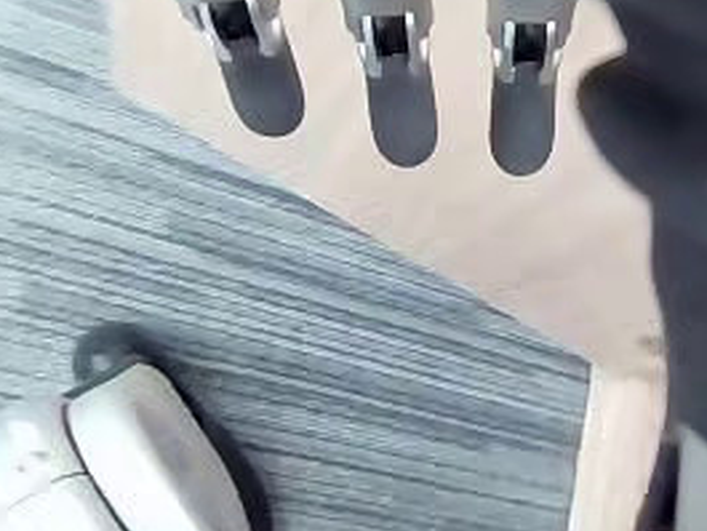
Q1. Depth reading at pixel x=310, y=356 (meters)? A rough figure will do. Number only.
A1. 0.62

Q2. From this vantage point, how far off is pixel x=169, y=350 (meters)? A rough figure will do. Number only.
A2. 0.60

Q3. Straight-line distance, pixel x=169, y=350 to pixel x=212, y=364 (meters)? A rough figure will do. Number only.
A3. 0.03

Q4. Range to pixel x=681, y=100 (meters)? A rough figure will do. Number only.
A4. 0.05

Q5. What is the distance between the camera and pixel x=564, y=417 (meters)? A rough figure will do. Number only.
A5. 0.66

